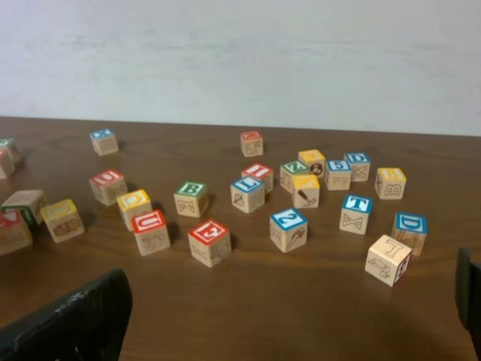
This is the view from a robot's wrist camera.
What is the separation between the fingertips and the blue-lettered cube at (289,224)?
~23.6cm

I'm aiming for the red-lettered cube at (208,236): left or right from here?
Left

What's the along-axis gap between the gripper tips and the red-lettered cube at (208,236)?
~19.1cm

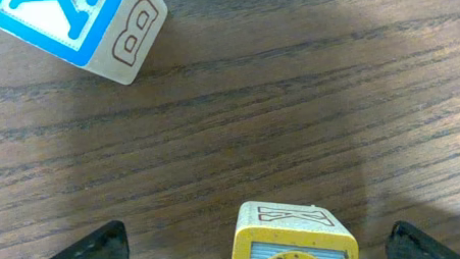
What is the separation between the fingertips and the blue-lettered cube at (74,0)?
~8.0cm

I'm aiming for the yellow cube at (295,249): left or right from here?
Right

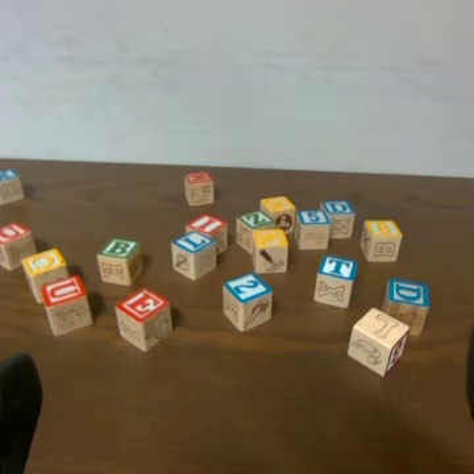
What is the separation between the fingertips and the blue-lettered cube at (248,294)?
~23.6cm

